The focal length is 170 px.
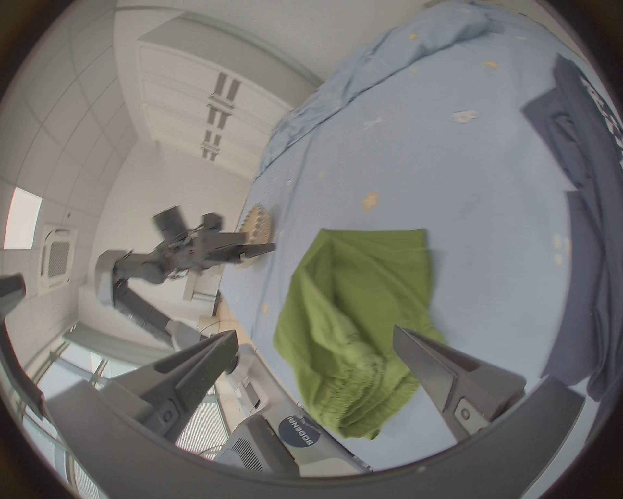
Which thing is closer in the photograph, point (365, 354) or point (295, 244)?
point (365, 354)

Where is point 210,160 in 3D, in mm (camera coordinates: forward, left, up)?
(2024, 1445, 1289)

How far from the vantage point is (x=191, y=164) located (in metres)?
2.25

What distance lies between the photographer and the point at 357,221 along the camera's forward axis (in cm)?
31.1

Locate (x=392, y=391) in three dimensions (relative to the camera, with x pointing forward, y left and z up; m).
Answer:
(0.159, -0.101, -0.175)

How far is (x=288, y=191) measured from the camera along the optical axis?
0.62 meters

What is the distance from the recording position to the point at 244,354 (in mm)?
472

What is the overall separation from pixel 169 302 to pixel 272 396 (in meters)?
3.55

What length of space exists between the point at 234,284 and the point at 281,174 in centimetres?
63.0

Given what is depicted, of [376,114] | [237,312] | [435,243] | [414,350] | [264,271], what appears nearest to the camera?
[414,350]

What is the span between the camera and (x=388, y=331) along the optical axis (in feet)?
0.64

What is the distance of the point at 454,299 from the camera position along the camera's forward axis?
153mm

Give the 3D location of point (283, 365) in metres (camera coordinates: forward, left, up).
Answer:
(0.348, 0.064, -0.270)

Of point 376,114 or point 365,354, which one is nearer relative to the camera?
point 365,354

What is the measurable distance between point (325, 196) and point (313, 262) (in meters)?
0.20

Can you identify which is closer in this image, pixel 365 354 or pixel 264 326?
pixel 365 354

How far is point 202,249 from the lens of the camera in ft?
0.76

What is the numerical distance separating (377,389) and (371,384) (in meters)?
0.01

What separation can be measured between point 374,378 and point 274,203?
0.70 m

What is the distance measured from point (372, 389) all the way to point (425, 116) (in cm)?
46.8

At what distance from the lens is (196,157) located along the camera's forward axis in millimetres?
1973

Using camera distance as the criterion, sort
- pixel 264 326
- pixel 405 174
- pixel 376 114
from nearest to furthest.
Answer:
pixel 405 174
pixel 376 114
pixel 264 326

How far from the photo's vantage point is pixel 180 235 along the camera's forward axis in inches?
10.39
